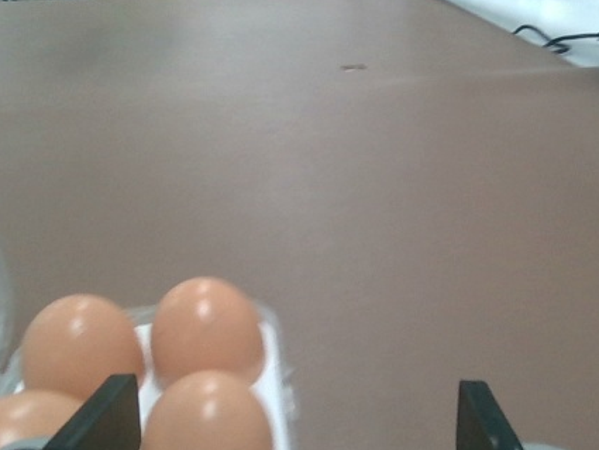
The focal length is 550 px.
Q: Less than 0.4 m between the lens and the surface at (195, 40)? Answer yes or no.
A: no
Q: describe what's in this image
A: Brown eggs sit in a clear and white container on a brown surface, with two dark gripper fingers at the bottom edge and a black cable in the top right corner.
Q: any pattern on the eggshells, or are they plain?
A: plain, with shiny highlights
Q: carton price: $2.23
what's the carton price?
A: $2.23
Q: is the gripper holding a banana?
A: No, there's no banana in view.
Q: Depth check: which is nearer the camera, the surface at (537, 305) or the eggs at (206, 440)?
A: the eggs at (206, 440)
